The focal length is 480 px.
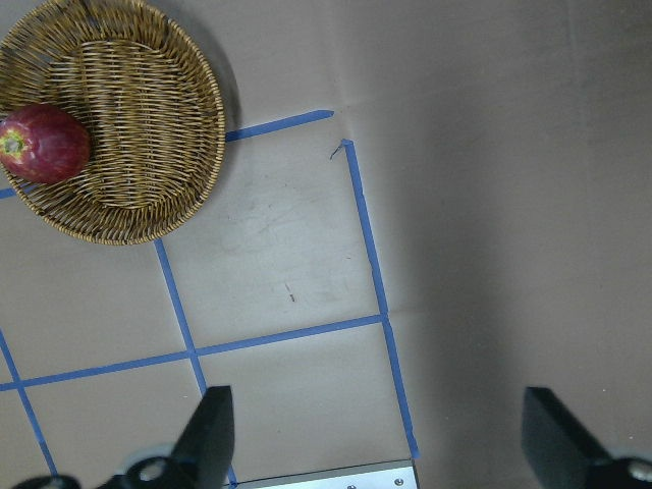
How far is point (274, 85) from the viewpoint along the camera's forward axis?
498 mm

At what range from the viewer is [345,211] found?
1.725 feet

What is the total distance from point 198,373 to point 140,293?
120 mm

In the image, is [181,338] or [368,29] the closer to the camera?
[368,29]

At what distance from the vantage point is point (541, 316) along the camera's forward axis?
0.539 metres

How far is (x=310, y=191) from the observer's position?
1.716 feet

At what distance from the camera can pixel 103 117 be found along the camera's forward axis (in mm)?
510

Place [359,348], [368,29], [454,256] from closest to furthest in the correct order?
[368,29] < [454,256] < [359,348]

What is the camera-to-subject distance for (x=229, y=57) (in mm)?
494

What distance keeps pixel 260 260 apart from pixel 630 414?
0.471 meters

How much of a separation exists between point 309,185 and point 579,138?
286 mm

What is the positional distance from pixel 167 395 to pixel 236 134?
33.6 centimetres

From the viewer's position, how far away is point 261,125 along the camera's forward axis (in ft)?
1.668

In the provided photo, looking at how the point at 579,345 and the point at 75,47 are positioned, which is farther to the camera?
the point at 579,345

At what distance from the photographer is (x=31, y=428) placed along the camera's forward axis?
622 millimetres

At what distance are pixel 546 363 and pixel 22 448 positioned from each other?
0.682 m

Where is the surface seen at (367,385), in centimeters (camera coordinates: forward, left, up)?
(57.4, -3.9, -17.0)

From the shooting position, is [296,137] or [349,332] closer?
[296,137]

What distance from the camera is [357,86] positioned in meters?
0.493

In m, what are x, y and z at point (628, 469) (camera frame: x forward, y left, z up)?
(0.106, -0.066, -0.051)

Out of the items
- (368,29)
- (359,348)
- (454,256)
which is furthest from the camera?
(359,348)

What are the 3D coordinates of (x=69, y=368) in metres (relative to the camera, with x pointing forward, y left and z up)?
(0.596, 0.333, -0.156)

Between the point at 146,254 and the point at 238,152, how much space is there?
0.537ft
